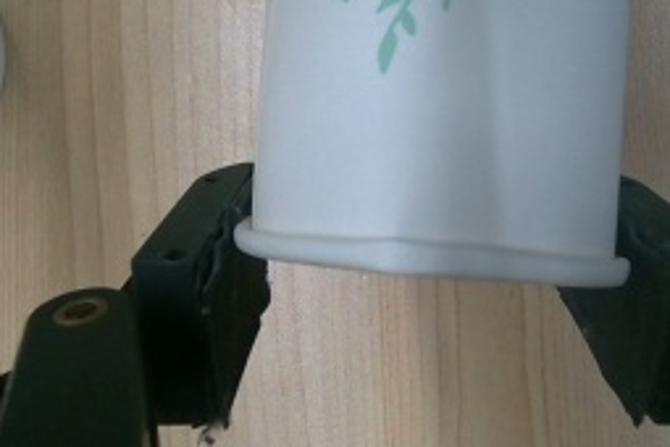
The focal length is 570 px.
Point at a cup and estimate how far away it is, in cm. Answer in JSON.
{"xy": [440, 98], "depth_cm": 6.9}
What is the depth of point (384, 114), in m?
0.070
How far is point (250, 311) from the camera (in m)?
0.097
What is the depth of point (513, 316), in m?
0.162
